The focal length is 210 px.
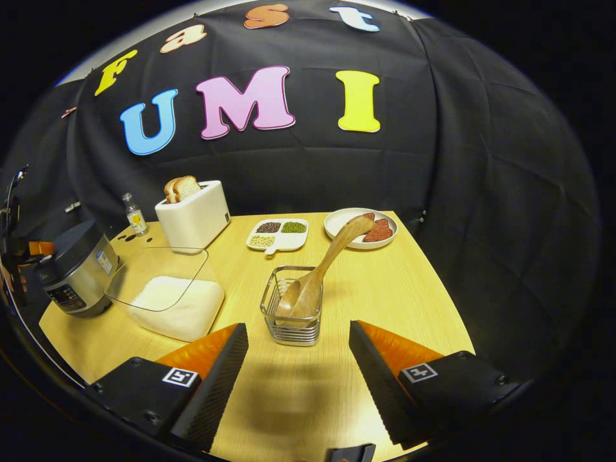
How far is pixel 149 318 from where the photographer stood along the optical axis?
21.5 centimetres

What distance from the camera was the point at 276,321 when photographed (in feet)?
0.800

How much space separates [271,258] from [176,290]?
0.235m

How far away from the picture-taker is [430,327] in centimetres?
26.4

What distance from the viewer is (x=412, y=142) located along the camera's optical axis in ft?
2.264

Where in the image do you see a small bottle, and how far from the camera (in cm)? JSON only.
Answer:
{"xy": [134, 217], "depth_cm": 55.7}

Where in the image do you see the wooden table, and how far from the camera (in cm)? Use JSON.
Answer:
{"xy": [384, 301], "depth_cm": 33.0}

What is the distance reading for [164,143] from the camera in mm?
607

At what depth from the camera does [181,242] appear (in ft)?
1.569

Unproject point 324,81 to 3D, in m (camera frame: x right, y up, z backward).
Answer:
(0.071, 0.611, -0.553)

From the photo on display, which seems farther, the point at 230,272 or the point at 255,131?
the point at 255,131

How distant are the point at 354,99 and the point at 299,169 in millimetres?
382

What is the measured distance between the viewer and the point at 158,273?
37.6 centimetres

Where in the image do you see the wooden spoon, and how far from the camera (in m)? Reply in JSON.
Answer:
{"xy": [326, 260], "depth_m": 0.289}

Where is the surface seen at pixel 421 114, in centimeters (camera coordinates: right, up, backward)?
(47.9, 54.5, -62.0)

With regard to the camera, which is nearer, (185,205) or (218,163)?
(185,205)

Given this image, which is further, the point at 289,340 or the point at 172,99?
the point at 172,99

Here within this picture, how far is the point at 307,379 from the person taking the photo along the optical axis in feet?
0.689

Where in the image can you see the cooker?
(76, 269)

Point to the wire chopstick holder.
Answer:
(290, 314)

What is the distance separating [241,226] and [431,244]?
0.806m

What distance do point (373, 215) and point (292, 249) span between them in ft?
0.920
